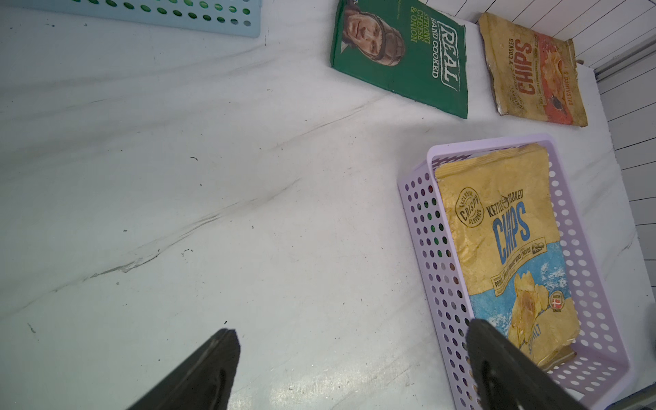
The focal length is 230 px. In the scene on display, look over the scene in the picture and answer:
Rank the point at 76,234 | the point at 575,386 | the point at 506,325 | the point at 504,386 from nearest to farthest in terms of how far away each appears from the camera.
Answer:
the point at 504,386 < the point at 76,234 < the point at 506,325 < the point at 575,386

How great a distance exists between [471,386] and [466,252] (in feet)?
0.50

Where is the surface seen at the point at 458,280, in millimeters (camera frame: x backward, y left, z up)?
(-254, -135, -78)

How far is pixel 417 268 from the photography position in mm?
327

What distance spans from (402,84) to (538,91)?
34.9cm

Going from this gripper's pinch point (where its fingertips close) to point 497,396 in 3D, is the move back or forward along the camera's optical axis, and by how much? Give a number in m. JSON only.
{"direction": "back", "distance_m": 0.019}

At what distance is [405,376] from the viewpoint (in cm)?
29.4

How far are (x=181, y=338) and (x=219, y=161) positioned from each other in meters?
0.18

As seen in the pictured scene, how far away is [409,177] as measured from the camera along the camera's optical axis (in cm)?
30.7

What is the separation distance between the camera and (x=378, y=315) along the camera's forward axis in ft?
0.97

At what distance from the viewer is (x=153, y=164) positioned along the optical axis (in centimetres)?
24.4

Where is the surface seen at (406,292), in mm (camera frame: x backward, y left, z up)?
(-315, -96, -112)

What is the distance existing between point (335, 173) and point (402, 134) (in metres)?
0.14

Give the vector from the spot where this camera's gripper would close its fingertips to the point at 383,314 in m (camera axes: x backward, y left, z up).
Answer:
(-0.204, -0.062, -0.082)

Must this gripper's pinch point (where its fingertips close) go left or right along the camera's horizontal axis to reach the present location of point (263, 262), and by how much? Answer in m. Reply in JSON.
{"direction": "left", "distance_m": 0.083}

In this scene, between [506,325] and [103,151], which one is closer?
[103,151]

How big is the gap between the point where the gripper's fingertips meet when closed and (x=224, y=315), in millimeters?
196

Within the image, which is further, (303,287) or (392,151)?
(392,151)

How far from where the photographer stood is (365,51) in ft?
1.16

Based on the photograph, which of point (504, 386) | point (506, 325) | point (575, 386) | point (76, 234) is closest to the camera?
point (504, 386)

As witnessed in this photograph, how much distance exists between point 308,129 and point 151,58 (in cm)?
19.0

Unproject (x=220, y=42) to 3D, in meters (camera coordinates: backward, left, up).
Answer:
(-0.292, 0.148, 0.195)

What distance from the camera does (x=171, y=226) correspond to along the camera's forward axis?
0.24 m

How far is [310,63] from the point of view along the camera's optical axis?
0.33m

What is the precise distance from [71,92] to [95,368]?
24.9cm

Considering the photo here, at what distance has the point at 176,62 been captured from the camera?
0.886 feet

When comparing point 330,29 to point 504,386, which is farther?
point 330,29
